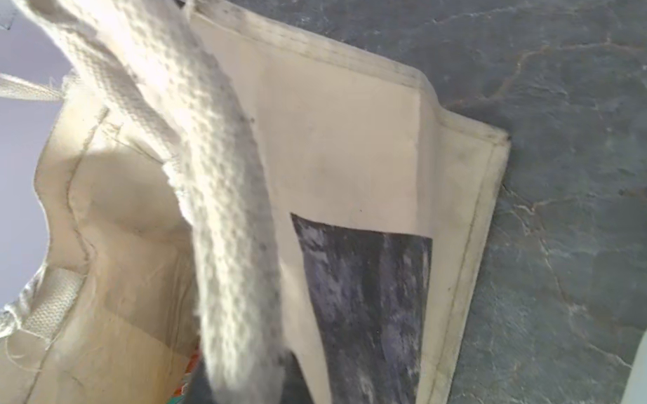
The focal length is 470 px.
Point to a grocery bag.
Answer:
[349,142]

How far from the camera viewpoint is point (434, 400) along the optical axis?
0.406m

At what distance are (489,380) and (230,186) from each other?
0.360m

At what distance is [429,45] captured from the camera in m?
0.474

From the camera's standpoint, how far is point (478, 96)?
43.7 cm

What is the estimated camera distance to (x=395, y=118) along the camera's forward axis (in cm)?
27.5

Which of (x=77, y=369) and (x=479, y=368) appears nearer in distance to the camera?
(x=77, y=369)

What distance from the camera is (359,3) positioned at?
533 mm

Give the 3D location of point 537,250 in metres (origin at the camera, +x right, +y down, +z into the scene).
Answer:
(0.152, 0.029, 0.392)

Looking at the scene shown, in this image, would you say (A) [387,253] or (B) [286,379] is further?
(A) [387,253]

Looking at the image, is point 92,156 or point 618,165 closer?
point 92,156

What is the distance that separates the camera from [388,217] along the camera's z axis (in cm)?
27.3

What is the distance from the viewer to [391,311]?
0.275 metres

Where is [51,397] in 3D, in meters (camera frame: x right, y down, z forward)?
(-0.170, 0.113, 0.295)

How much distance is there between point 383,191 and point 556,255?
17.8 cm

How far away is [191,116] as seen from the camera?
78 mm

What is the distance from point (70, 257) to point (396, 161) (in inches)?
8.29

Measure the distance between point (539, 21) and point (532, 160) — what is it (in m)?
0.114
